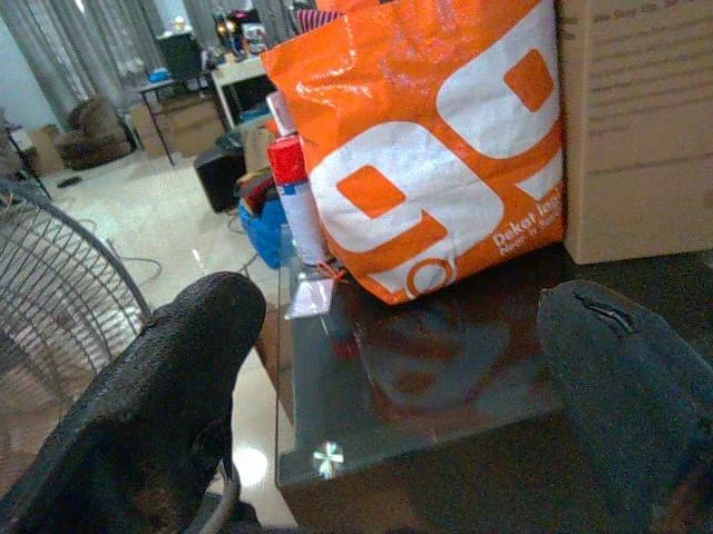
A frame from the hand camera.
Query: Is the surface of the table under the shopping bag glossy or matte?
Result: Glossy
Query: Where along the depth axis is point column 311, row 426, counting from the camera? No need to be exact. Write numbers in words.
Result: forty-three centimetres
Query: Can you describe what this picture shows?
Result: Two dark gripper fingers reach toward a shiny dark table holding an orange and white shopping bag, a spray can and a cardboard box, with a wire fan guard at the left and a cluttered room behind.
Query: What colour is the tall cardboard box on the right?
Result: Light brown
